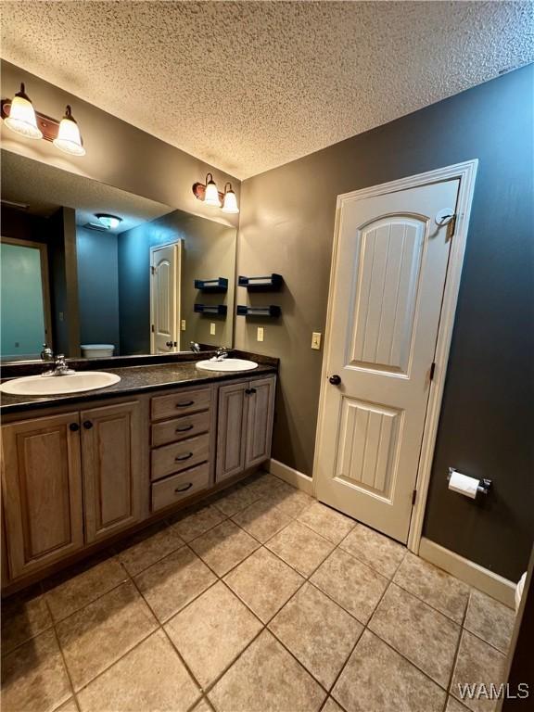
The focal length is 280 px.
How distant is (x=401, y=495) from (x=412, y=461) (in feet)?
0.76

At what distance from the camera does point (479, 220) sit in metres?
1.36

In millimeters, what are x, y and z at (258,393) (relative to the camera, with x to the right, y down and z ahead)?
(-68, 288, 2156)

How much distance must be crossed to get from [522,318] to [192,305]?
2130 millimetres

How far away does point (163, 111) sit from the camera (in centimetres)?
167

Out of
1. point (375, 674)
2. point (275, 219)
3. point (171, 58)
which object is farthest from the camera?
point (275, 219)

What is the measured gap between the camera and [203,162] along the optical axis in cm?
217

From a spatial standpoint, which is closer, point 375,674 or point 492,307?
point 375,674

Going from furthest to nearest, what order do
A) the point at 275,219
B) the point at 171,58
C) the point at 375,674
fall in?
1. the point at 275,219
2. the point at 171,58
3. the point at 375,674

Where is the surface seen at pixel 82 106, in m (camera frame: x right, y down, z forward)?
(-1.04, -1.41, 1.58)

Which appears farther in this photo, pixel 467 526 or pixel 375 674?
pixel 467 526

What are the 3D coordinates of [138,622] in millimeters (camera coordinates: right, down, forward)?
(-547, 1134, 1195)

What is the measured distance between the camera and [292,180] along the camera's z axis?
6.88ft

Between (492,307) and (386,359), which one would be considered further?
(386,359)

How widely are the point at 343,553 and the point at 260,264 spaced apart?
2090 millimetres

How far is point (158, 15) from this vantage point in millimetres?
1146

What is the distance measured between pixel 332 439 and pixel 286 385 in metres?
0.55

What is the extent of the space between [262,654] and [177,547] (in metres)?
0.70

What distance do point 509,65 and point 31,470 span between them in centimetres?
274

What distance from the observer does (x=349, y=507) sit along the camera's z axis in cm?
191

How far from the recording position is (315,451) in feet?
6.84

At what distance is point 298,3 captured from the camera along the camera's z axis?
3.51 ft

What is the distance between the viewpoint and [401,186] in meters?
1.59
